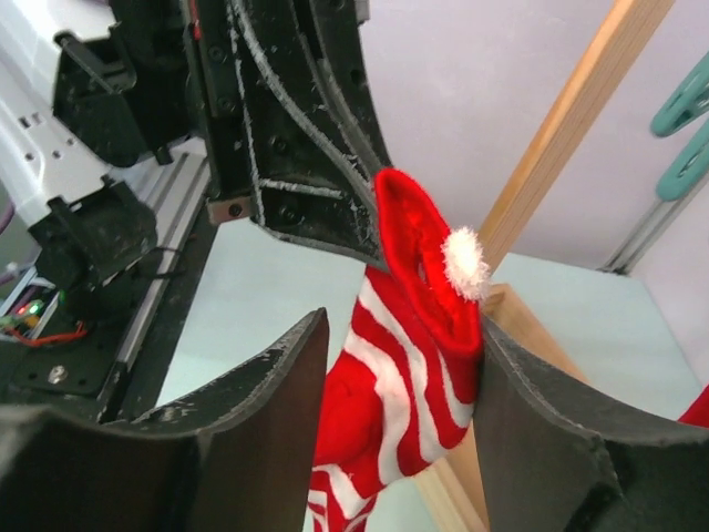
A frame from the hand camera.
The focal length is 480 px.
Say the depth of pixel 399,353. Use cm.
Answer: 17.1 cm
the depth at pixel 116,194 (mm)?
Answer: 433 mm
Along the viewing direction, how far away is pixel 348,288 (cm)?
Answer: 62.3 cm
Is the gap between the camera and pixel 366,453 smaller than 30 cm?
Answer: yes
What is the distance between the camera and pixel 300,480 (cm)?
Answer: 10.7 cm
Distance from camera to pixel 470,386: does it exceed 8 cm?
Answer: yes
